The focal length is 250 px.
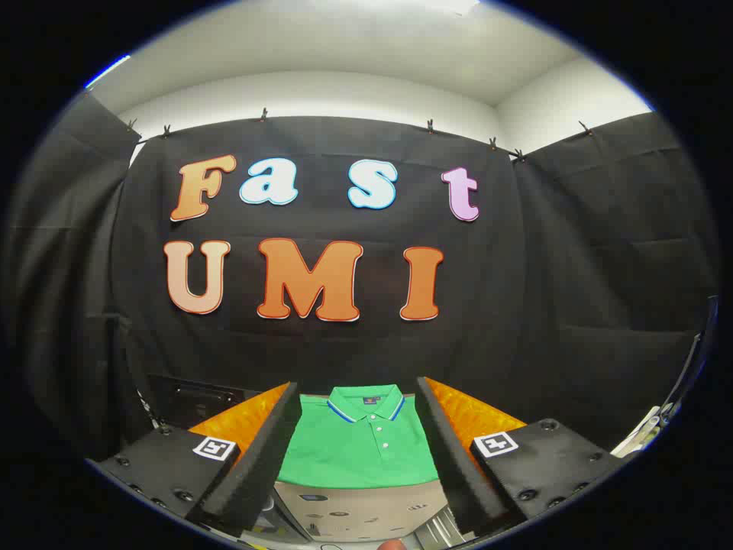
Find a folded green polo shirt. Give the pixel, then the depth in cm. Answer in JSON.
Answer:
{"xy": [360, 447], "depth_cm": 34.0}

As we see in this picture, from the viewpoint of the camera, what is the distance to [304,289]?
33.29 inches

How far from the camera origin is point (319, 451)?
0.320 meters

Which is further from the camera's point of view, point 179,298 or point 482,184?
point 482,184

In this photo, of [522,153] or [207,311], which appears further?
[522,153]

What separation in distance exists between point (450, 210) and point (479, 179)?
0.944 ft

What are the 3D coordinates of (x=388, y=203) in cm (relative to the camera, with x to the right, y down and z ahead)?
(8.5, -31.6, 91.2)

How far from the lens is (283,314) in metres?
0.834

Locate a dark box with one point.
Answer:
[195,397]

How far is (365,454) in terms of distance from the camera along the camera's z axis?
320mm

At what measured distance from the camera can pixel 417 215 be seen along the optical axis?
0.936 m

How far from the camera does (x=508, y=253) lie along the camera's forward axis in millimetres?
1026

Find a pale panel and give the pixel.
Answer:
(360, 512)

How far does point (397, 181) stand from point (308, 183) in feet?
1.164

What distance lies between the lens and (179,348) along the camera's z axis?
2.493 feet

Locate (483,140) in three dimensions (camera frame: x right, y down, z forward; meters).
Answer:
(0.683, -0.892, 1.089)

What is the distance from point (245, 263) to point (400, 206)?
0.636 m

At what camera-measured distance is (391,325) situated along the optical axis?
90.3 cm

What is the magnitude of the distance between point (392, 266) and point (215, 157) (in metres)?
0.919
